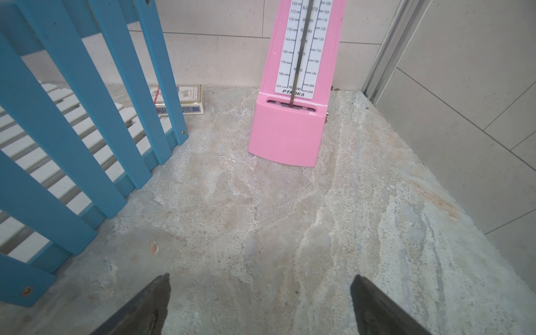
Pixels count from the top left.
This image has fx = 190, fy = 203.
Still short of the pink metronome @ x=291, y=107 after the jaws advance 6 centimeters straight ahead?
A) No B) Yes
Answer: B
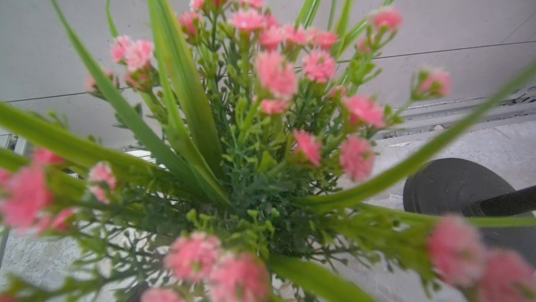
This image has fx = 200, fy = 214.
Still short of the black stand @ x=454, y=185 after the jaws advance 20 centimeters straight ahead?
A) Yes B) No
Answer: B
